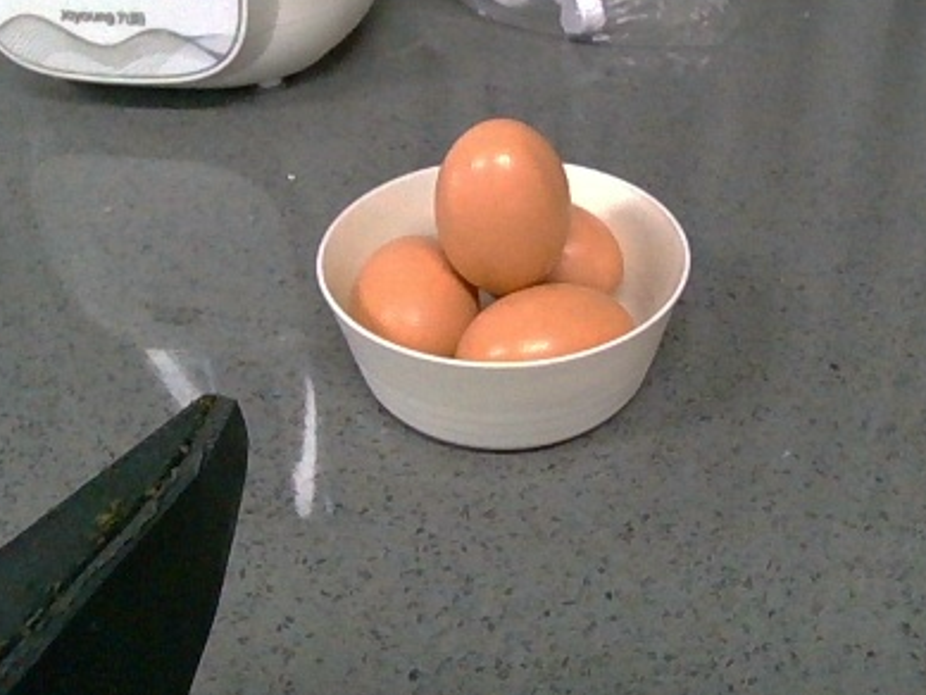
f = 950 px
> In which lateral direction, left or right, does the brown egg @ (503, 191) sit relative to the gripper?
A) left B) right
A)
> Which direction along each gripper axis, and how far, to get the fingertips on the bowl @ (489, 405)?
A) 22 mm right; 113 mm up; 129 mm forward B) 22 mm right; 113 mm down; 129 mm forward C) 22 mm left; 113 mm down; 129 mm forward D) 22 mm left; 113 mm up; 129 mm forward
C)
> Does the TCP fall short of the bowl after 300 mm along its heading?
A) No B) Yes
A)
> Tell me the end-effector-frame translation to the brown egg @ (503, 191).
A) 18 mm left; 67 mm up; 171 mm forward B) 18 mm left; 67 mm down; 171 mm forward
B)
